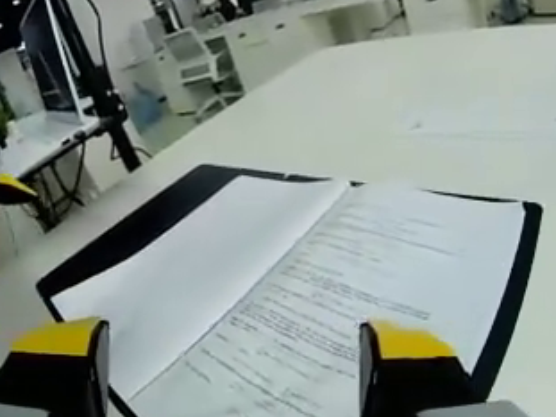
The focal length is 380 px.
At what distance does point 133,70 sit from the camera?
150.29 inches

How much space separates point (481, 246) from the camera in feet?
0.88

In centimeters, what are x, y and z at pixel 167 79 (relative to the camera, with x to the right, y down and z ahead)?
(-107.6, -125.9, 344.6)

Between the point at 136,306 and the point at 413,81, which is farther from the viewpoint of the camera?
the point at 413,81

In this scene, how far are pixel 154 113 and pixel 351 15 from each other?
2291mm

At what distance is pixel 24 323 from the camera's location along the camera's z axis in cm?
35.5

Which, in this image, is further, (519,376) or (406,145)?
(406,145)

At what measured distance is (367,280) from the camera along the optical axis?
0.921 ft

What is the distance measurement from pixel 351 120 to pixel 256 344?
1.311 feet

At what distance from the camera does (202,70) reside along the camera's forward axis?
3.15 m

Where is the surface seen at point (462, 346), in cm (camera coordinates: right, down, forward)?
(11.6, 8.8, 20.7)

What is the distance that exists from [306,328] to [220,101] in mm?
3390

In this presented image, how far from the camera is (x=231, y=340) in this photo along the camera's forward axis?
26.8 cm

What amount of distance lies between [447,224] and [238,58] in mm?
2862

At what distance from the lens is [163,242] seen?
426 mm

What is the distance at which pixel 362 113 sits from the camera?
22.60 inches

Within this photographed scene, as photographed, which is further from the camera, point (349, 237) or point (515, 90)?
point (515, 90)

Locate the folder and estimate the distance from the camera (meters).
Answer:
(177, 206), 0.499 meters
